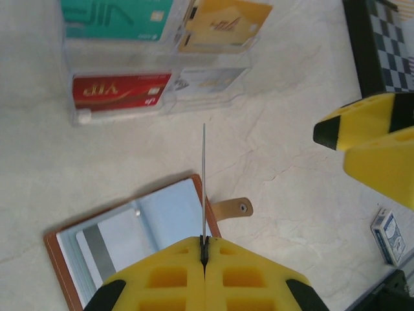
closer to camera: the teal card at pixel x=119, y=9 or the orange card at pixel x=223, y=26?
Of the teal card at pixel x=119, y=9 and the orange card at pixel x=223, y=26, the shallower in depth is the teal card.
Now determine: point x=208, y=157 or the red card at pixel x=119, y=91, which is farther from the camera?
Comparing the red card at pixel x=119, y=91 and point x=208, y=157, the more distant object is point x=208, y=157.
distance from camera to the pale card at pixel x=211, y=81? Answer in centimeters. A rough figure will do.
Measured from the camera, the pale card at pixel x=211, y=81 is 29cm away.
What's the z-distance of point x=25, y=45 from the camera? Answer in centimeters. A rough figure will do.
Point x=25, y=45 lies at roughly 22cm from the camera.
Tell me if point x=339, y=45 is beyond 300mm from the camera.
yep
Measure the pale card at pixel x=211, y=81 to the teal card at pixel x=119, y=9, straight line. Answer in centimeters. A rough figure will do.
A straight line from the pale card at pixel x=211, y=81 to the teal card at pixel x=119, y=9 would be 12cm long.
